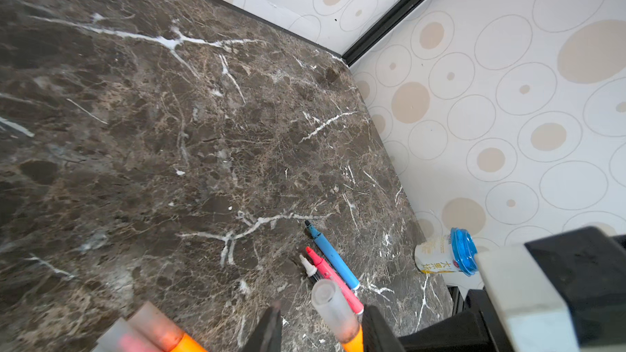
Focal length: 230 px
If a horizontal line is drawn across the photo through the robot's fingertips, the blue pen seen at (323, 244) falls above it.
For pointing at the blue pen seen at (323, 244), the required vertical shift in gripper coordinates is down.
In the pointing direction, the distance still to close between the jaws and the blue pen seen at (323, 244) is 19 centimetres.
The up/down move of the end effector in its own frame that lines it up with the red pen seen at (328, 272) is 14 centimetres down.
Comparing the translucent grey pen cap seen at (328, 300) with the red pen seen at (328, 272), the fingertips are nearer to the translucent grey pen cap.
